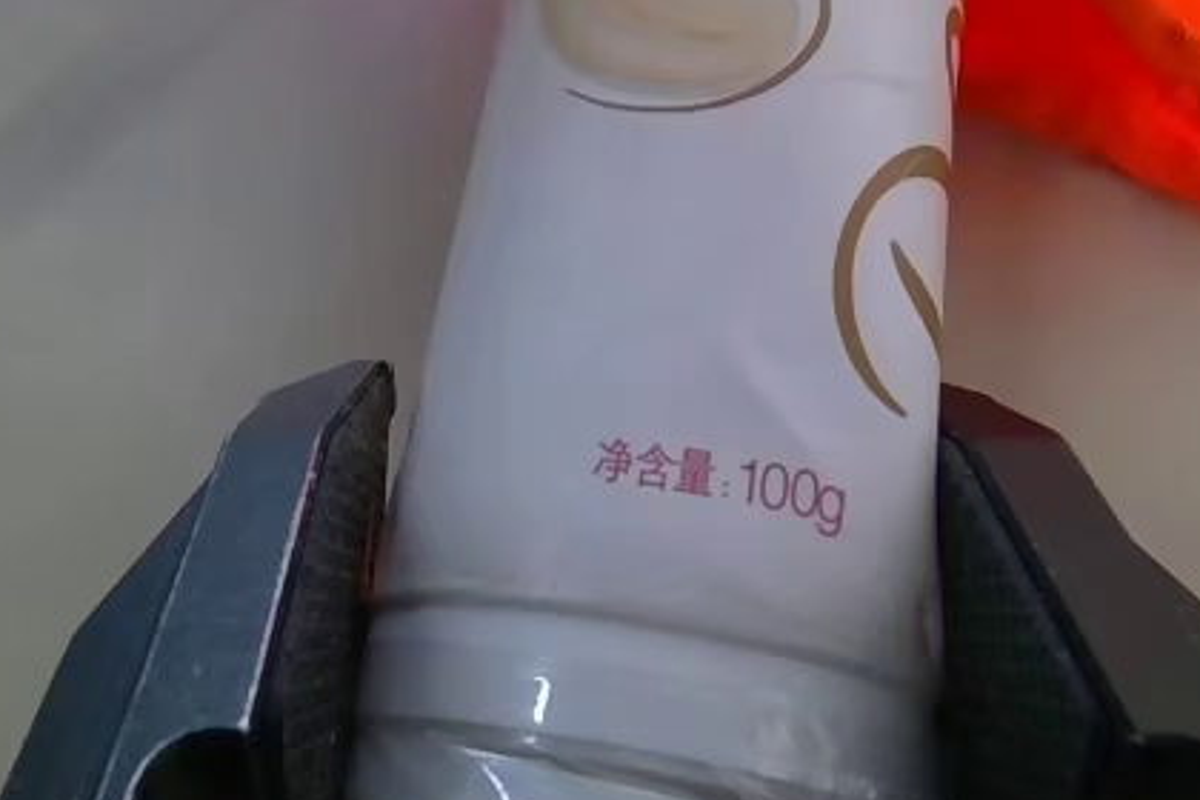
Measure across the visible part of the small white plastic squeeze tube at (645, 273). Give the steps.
Real size ≈ 3.9 cm
Endpoints: (452, 245), (938, 317)
Size in pixels = √((938 − 452)² + (317 − 245)²) = 491 px
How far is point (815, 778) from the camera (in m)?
0.07
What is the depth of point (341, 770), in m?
0.07
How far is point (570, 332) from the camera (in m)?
0.08
